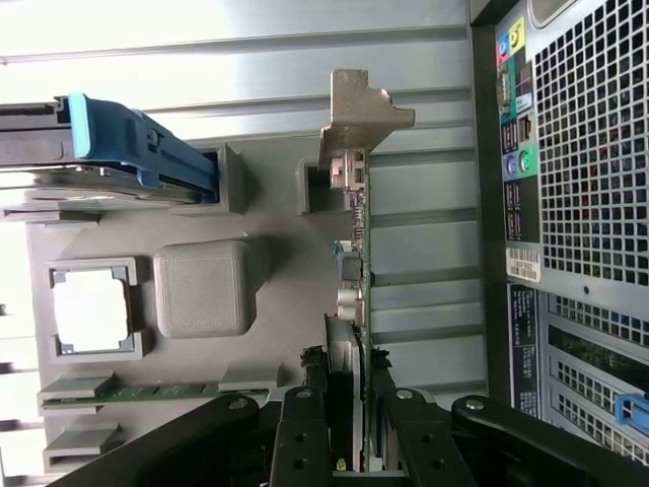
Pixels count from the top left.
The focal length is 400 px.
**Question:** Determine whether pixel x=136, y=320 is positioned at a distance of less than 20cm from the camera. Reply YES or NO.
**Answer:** NO

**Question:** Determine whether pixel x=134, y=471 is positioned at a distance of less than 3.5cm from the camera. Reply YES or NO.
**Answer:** NO

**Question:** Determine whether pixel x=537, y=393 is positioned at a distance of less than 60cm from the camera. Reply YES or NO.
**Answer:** YES

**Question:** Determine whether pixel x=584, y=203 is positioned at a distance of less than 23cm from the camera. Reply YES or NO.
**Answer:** YES

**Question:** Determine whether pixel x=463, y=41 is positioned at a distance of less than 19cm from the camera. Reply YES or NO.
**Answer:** NO

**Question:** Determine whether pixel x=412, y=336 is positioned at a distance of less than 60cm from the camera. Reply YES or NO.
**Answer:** YES

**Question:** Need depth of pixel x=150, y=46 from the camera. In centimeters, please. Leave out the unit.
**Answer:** 26

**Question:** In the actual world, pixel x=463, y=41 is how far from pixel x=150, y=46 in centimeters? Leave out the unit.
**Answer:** 20

